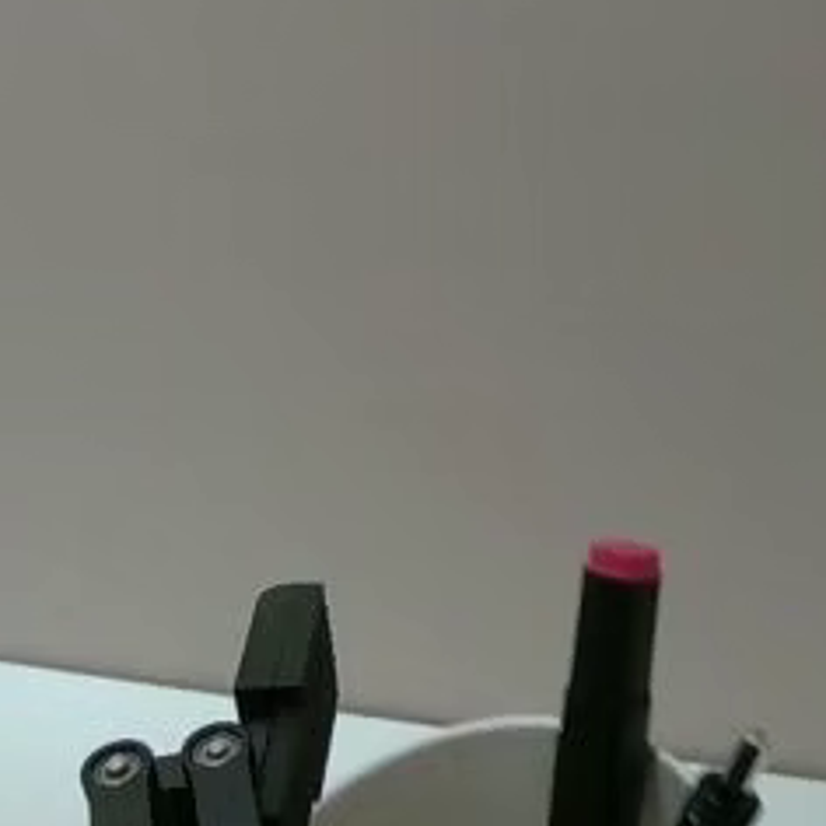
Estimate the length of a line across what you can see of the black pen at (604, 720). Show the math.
True size ~ 1.6 cm
Edges: (562, 716), (649, 725)
Size in the image = sqrt((649 - 562)**2 + (725 - 716)**2) = 87 px
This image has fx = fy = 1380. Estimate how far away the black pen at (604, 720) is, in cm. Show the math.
Depth = focal length * true size / size in the image = 1380 * 1.6 / 87 = 25.4 cm
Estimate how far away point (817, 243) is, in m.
0.357
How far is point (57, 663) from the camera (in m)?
0.518
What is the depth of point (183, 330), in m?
0.445
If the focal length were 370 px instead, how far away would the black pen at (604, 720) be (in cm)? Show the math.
Depth = focal length * true size / size in the image = 370 * 1.6 / 87 = 6.8 cm
